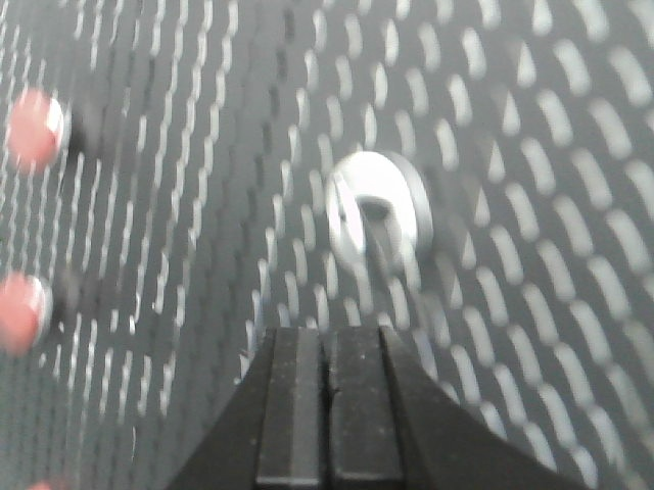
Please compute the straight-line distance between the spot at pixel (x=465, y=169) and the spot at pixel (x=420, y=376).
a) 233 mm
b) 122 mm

b

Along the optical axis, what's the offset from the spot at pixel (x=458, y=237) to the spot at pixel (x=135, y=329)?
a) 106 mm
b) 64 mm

a

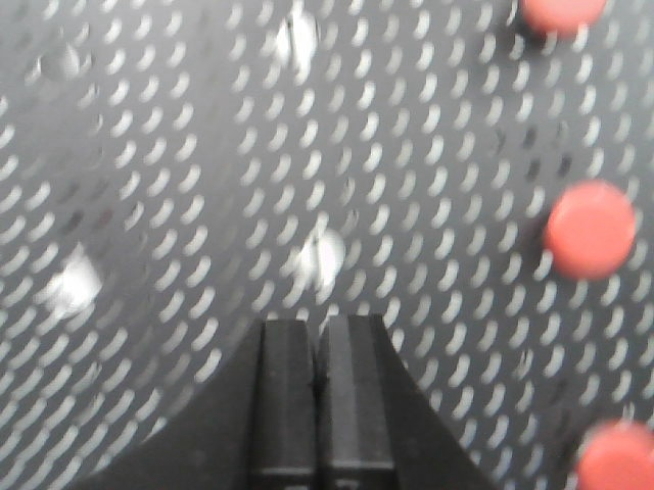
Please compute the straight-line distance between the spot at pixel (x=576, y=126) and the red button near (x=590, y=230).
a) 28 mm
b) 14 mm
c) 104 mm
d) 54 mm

d

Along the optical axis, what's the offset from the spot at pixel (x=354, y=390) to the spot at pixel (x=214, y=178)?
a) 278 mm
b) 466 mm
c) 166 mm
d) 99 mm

c

